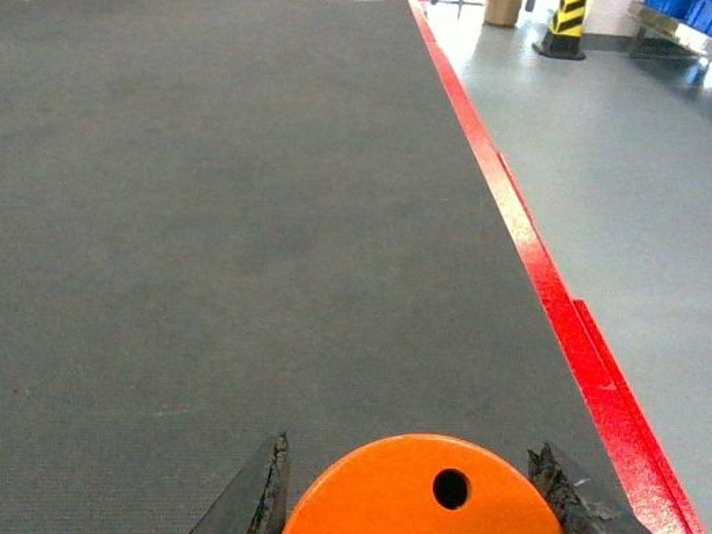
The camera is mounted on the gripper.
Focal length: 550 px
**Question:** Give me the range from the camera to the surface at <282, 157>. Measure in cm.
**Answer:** Approximately 61.1 cm.

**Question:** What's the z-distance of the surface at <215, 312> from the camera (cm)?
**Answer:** Estimated at 39.5 cm.

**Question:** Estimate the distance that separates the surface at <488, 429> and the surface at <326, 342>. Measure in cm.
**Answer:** I get 12.3 cm.

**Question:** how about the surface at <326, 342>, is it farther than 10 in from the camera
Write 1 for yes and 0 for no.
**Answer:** 1

